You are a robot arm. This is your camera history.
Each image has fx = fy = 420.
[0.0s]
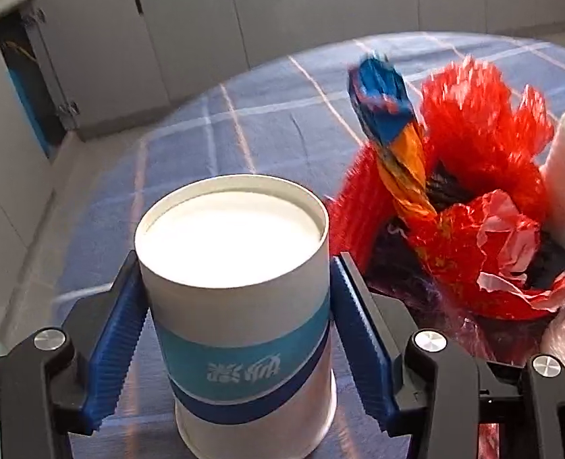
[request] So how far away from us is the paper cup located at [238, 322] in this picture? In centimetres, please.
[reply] 9 cm
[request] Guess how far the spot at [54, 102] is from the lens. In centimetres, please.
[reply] 159 cm
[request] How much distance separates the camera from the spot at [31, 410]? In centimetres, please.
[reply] 6 cm
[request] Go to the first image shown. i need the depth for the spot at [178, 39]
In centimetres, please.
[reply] 156 cm
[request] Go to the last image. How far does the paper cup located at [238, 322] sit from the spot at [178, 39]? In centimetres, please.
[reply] 172 cm
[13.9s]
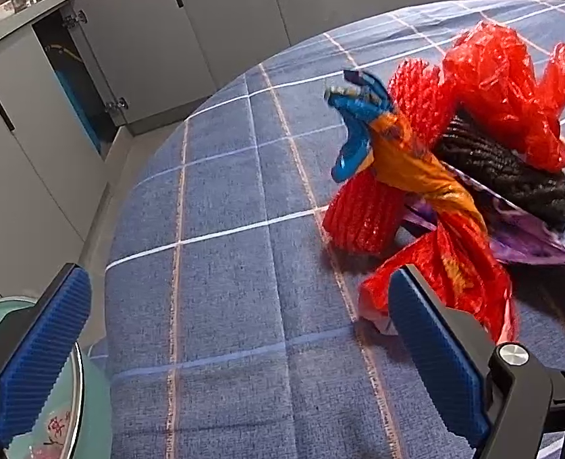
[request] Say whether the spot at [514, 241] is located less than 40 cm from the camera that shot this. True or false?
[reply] True
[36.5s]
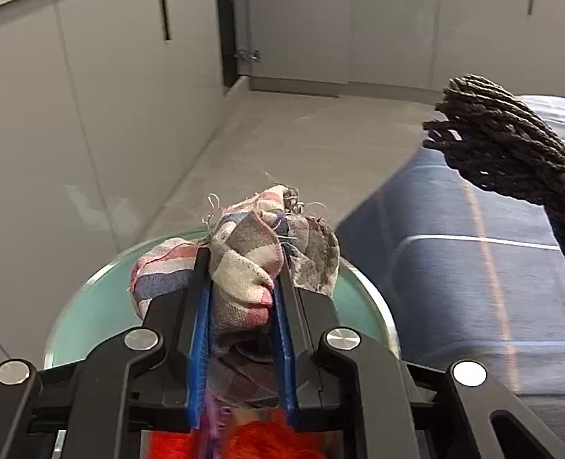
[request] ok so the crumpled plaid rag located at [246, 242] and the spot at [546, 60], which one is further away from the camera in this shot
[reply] The spot at [546, 60]
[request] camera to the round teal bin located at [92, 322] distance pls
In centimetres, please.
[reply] 28 cm
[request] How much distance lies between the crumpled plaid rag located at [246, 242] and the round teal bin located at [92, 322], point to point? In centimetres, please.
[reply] 22 cm
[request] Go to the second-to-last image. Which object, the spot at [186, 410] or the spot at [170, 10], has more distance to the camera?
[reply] The spot at [170, 10]
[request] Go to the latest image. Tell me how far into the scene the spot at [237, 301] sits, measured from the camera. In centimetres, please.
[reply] 10 cm
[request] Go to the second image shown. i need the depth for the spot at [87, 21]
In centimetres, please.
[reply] 146 cm
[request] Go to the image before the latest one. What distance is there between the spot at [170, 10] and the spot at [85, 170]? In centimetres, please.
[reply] 77 cm
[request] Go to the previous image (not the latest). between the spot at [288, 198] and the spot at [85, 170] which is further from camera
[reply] The spot at [85, 170]
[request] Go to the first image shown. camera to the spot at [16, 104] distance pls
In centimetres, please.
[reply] 113 cm
